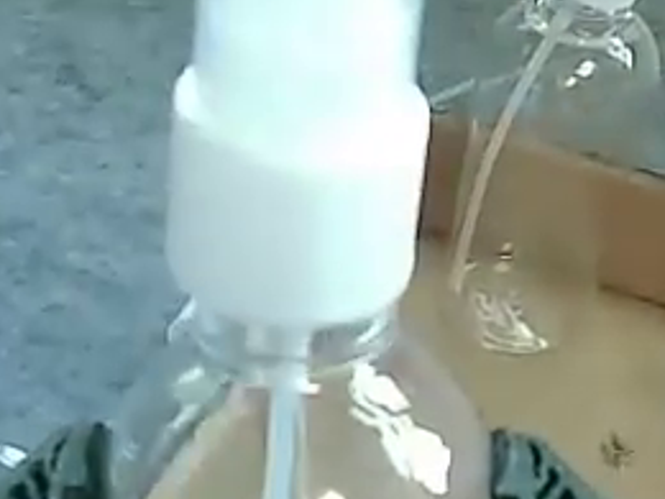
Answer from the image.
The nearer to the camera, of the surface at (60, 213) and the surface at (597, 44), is the surface at (597, 44).
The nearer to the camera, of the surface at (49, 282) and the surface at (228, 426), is the surface at (228, 426).
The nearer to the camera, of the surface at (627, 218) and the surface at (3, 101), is the surface at (627, 218).
